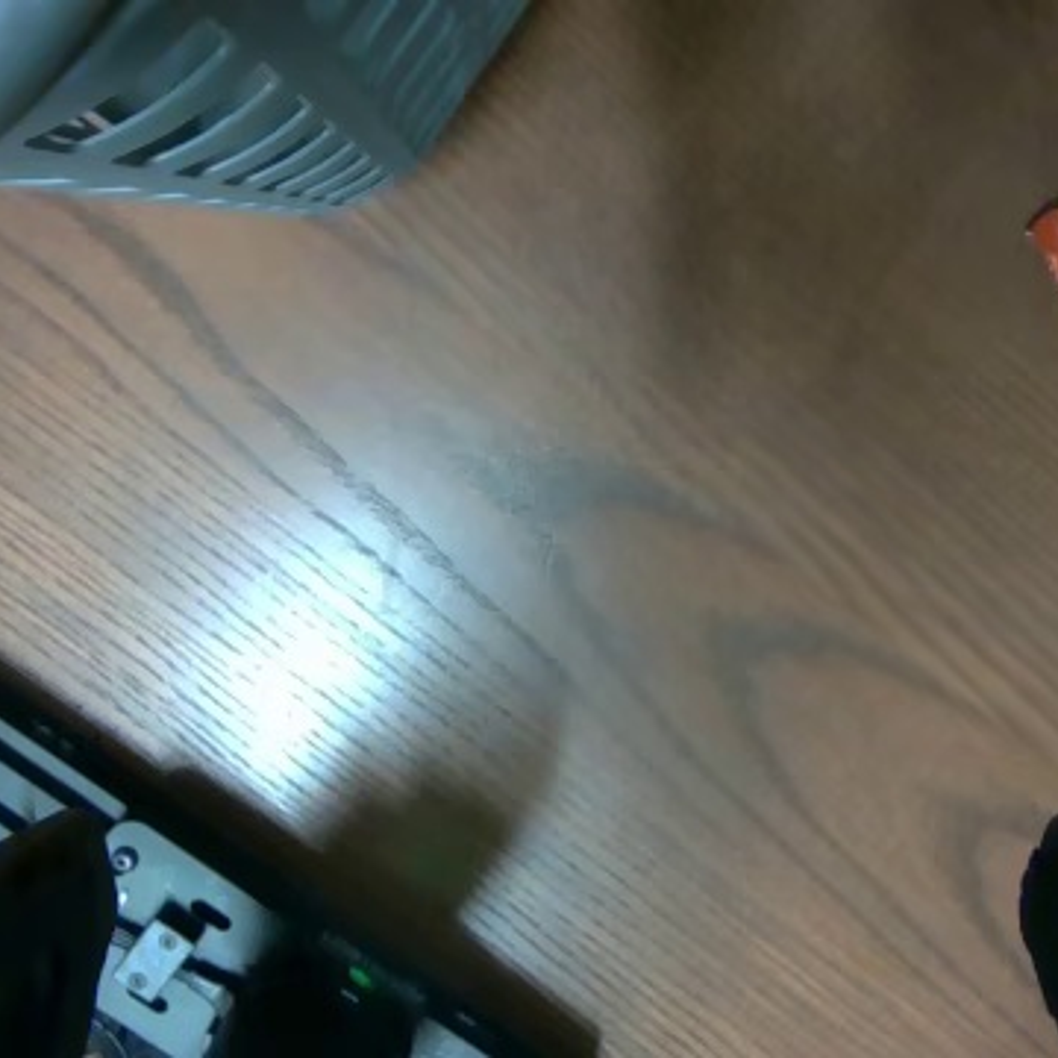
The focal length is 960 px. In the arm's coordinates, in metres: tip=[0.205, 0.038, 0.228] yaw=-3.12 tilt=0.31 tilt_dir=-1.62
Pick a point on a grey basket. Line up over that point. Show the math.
Grey basket: at (248, 104)
Where the gripper would land: (549, 527)
Gap right in the image ≈ -0.047 m
Gap up in the image ≈ 0.089 m
Image right, in the arm's axes = (cos(yaw), sin(yaw)) = (cos(-3.12), sin(-3.12)) = (-1.000, -0.022)
Image up, in the arm's axes = (-sin(yaw), cos(yaw)) = (0.022, -1.000)
Move = gap right · image right + gap up · image up = -0.047 · (-1.000, -0.022) + 0.089 · (0.022, -1.000) = (0.049, -0.088) m
Target = tip + move = (0.205, 0.038) + (0.049, -0.088) = (0.254, -0.050) m
Length of the move = √(0.049² + (-0.088)²) = 0.101 m
Already lined up (within 0.02 m)? 0.101 ≥ 0.02, so no
